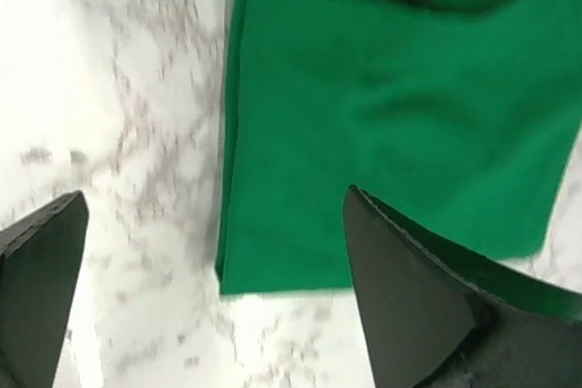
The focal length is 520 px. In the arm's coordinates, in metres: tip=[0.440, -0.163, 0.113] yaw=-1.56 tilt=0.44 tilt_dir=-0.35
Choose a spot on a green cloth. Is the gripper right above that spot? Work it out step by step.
Green cloth: pixel (430, 3)
Spot straight below the gripper: (178, 76)
Error right in the picture: about 0.106 m
Error up in the picture: about 0.036 m
Picture right, in the arm's axes = (cos(yaw), sin(yaw)) = (cos(-1.56), sin(-1.56)) = (0.011, -1.000)
Picture up, in the arm's axes = (-sin(yaw), cos(yaw)) = (1.000, 0.011)
Move = error right * picture right + error up * picture up = 0.106 * (0.011, -1.000) + 0.036 * (1.000, 0.011) = (0.037, -0.106) m
Goal = tip + move = (0.440, -0.163) + (0.037, -0.106) = (0.477, -0.269) m
Length of the move = sqrt(0.037^2 + (-0.106)^2) = 0.112 m
Lined up (within 0.02 m)? 0.112 >= 0.02, so no
